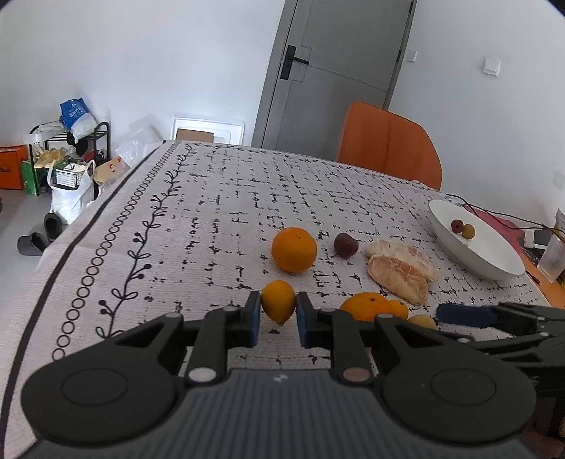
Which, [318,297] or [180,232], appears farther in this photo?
[180,232]

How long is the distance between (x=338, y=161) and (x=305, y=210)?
483 mm

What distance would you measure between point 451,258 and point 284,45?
5.137 ft

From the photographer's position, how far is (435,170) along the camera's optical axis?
84.0 centimetres

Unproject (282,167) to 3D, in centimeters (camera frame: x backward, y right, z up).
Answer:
(-43.9, 0.4, 11.6)

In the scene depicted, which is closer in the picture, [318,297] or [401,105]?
[318,297]

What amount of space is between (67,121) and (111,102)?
1.094ft

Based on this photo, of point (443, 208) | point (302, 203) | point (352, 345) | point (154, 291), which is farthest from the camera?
point (443, 208)

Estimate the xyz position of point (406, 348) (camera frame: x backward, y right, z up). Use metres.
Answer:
(-0.068, 0.039, -0.034)

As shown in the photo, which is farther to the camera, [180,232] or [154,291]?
[180,232]

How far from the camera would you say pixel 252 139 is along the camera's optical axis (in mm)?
1641

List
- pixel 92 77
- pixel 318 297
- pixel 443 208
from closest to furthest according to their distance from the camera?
pixel 318 297
pixel 443 208
pixel 92 77

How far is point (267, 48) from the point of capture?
51.85 inches

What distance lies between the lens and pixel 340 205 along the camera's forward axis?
0.35 meters

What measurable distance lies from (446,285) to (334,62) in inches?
64.79

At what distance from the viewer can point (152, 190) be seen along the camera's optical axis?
0.28 m

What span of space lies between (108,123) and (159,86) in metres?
0.42

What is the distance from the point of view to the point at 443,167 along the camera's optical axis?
3.764 ft

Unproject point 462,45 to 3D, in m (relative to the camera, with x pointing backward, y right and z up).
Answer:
(-0.867, 0.983, 1.027)

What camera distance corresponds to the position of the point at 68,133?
1.19m

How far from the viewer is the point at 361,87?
1.52 m

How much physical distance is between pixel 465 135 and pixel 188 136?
1.58 metres

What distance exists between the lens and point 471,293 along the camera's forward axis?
0.26m
